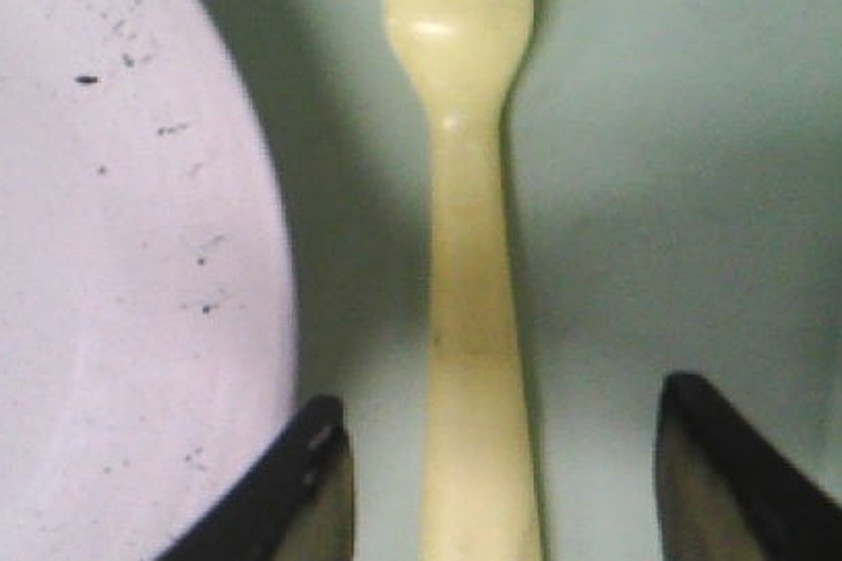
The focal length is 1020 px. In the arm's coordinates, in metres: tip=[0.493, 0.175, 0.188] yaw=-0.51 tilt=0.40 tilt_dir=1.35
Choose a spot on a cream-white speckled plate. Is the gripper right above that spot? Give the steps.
Cream-white speckled plate: pixel (27, 251)
Spot straight below the gripper: (560, 372)
Error right in the picture ≈ -0.093 m
Error up in the picture ≈ 0.023 m
Picture right, in the arm's axes = (cos(yaw), sin(yaw)) = (cos(-0.51), sin(-0.51)) = (0.873, -0.488)
Picture up, in the arm's axes = (-sin(yaw), cos(yaw)) = (0.488, 0.873)
Move = error right * picture right + error up * picture up = -0.093 * (0.873, -0.488) + 0.023 * (0.488, 0.873) = (-0.070, 0.065) m
Goal = tip + move = (0.493, 0.175) + (-0.070, 0.065) = (0.423, 0.240) m
Length of the move = sqrt((-0.070)^2 + 0.065^2) = 0.096 m
Lined up (within 0.02 m)? 0.096 >= 0.02, so no
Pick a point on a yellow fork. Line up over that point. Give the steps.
Yellow fork: pixel (464, 251)
Spot straight below the gripper: (560, 372)
Error right in the picture ≈ -0.016 m
Error up in the picture ≈ 0.022 m
Picture right, in the arm's axes = (cos(yaw), sin(yaw)) = (cos(-0.51), sin(-0.51)) = (0.873, -0.488)
Picture up, in the arm's axes = (-sin(yaw), cos(yaw)) = (0.488, 0.873)
Move = error right * picture right + error up * picture up = -0.016 * (0.873, -0.488) + 0.022 * (0.488, 0.873) = (-0.003, 0.027) m
Goal = tip + move = (0.493, 0.175) + (-0.003, 0.027) = (0.490, 0.202) m
Length of the move = sqrt((-0.003)^2 + 0.027^2) = 0.027 m
Lined up already (within 0.02 m)? 0.027 >= 0.02, so no
